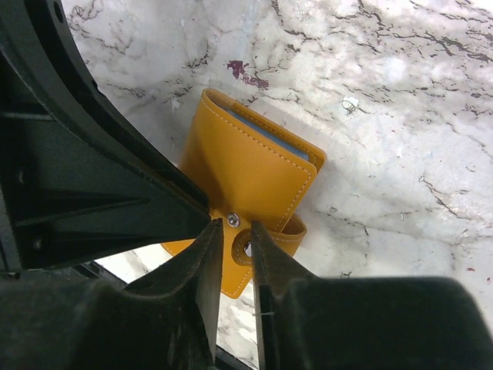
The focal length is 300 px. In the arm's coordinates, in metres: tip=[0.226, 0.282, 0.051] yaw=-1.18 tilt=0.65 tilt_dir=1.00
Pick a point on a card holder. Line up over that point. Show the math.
Card holder: at (254, 169)
Where the gripper would land: (250, 213)
Error right in the picture: about 0.003 m
Error up in the picture: about 0.025 m
Picture right, in the arm's axes = (cos(yaw), sin(yaw)) = (cos(-1.18), sin(-1.18)) = (0.381, -0.925)
Picture up, in the arm's axes = (-sin(yaw), cos(yaw)) = (0.925, 0.381)
Move = error right * picture right + error up * picture up = 0.003 * (0.381, -0.925) + 0.025 * (0.925, 0.381) = (0.024, 0.007) m
Target = tip + move = (0.226, 0.282) + (0.024, 0.007) = (0.250, 0.289) m
Distance to move = sqrt(0.024^2 + 0.007^2) = 0.025 m
Lined up to begin with (within 0.02 m)? 0.025 >= 0.02, so no
